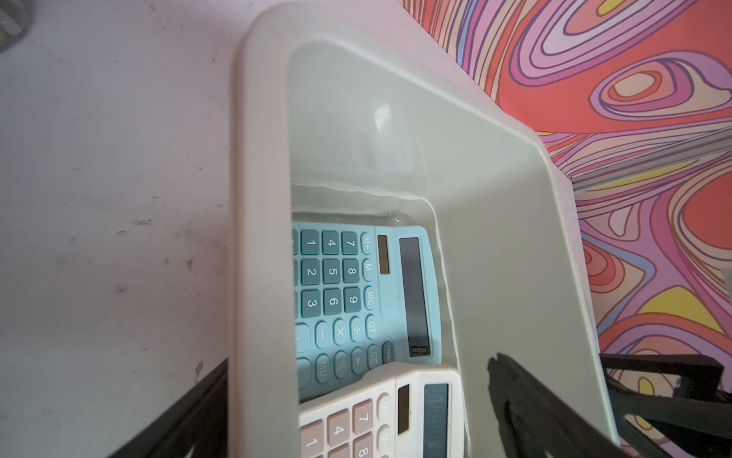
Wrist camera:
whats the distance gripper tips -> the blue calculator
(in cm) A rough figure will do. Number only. 10
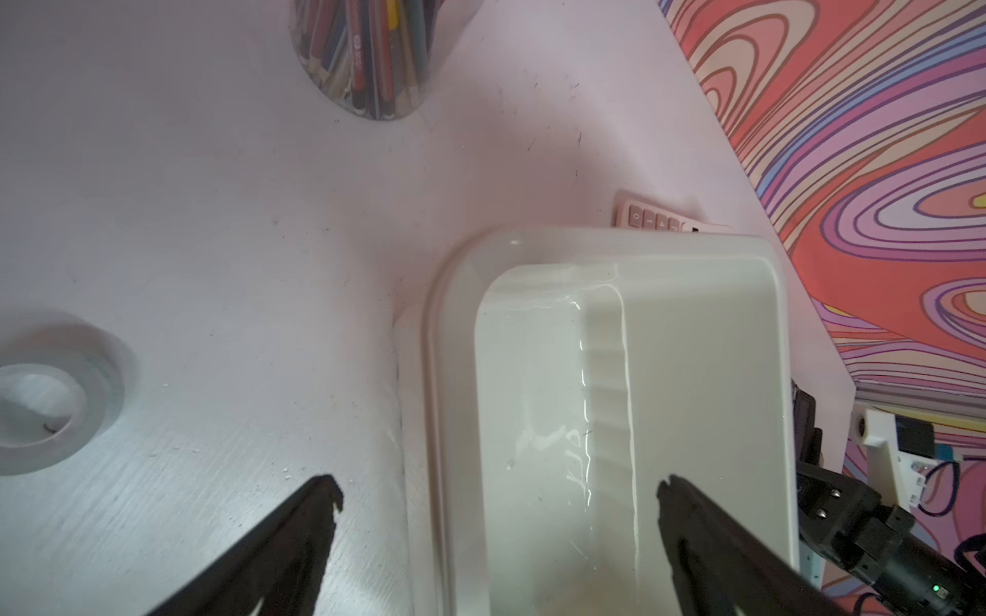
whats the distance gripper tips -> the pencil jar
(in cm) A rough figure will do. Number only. 20
